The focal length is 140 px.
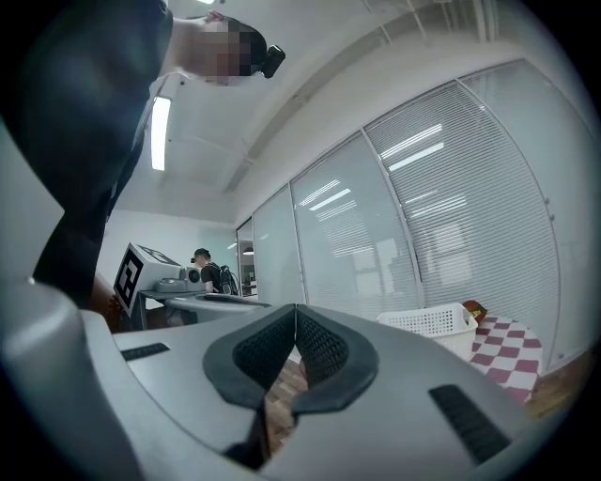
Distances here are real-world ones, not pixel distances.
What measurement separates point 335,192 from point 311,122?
1.18 meters

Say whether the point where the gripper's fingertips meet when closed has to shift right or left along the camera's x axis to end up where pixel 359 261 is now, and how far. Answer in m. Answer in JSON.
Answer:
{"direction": "right", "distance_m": 0.517}

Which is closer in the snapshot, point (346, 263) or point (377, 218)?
point (377, 218)

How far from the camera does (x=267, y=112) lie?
1663 mm

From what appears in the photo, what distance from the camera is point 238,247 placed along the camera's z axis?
10.404 ft

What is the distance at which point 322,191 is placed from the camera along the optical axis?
1.48 meters

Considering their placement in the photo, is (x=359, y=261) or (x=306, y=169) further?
(x=306, y=169)

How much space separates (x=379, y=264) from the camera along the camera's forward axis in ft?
3.31

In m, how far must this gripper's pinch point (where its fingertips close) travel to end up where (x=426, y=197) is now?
1.17

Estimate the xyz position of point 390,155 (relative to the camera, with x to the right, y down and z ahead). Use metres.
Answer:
(0.755, -0.680, 0.965)

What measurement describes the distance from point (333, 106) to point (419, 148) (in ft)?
3.99

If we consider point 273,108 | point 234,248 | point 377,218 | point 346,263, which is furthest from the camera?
point 234,248

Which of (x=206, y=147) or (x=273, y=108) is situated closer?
(x=273, y=108)

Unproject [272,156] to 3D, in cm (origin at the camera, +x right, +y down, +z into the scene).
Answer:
(-45.5, -141.6, 226.9)

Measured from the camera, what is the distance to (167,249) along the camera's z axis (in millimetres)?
2166

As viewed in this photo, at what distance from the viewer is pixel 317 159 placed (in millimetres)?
1522

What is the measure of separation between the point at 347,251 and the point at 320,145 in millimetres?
1265

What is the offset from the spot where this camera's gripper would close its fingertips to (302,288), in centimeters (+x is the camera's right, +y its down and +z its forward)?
(5.2, 53.4, 146.6)

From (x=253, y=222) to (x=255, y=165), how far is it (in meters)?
1.22

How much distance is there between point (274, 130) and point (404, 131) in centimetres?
215.1

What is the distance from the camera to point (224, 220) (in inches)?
124.44

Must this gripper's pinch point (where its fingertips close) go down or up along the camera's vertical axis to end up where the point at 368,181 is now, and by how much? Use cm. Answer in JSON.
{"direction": "up", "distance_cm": 53.3}

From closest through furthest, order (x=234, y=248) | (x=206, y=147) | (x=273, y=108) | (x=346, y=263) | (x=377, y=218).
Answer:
(x=377, y=218) → (x=346, y=263) → (x=273, y=108) → (x=206, y=147) → (x=234, y=248)

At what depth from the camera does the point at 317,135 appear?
155.0 cm

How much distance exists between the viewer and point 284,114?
192.2 centimetres

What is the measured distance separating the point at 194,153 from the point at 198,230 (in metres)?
1.57

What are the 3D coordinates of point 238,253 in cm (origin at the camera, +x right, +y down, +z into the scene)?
(-141.4, 36.4, 315.1)
